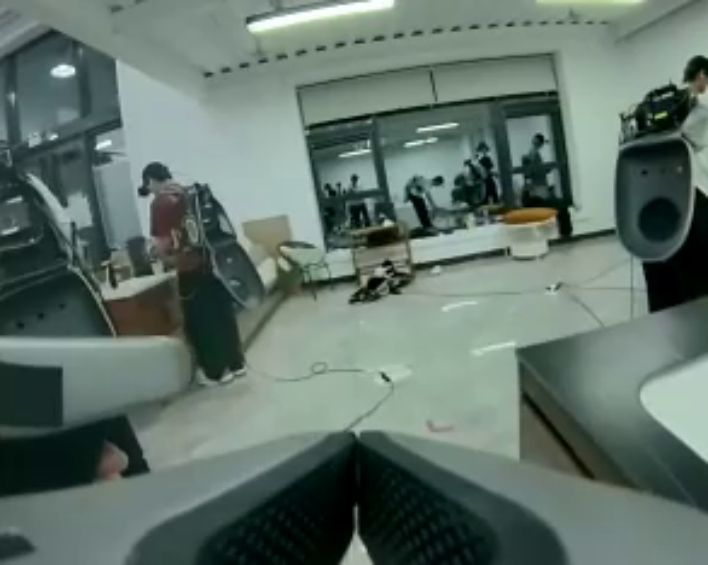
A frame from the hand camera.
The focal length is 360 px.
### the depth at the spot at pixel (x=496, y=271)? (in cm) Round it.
I'd say 368 centimeters.

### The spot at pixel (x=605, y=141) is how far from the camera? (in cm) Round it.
Looks like 391 centimeters.

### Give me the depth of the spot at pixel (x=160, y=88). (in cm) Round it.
Roughly 392 centimeters.

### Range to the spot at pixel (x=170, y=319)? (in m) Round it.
The spot at pixel (x=170, y=319) sits about 2.23 meters away.

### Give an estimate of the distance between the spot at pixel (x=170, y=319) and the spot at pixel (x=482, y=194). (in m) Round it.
My estimate is 3.86 meters.

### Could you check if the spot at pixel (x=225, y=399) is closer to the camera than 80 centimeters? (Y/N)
N

